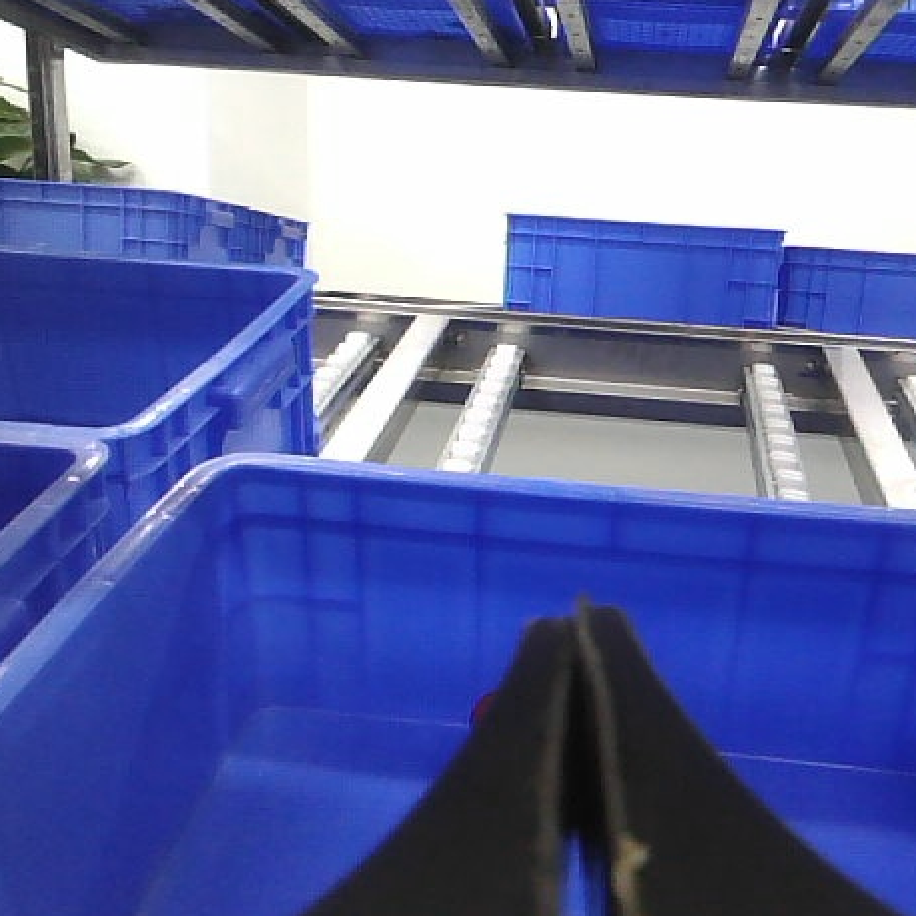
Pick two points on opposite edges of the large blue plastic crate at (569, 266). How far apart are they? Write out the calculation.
Real size: about 39.6 cm
Edge pixels: (508, 262), (777, 280)
Size in pixels = sqrt((777 - 508)^2 + (280 - 262)^2) = 270 px
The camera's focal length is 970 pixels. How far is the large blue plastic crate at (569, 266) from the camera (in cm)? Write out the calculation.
Depth = focal length * real size / size in pixels = 970 * 39.6 / 270 = 142.3 cm
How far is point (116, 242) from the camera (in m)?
1.53
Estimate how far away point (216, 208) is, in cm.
164.2
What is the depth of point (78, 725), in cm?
38.3
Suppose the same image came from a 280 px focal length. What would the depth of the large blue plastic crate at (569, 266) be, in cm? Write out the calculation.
Depth = focal length * real size / size in pixels = 280 * 39.6 / 270 = 41.1 cm
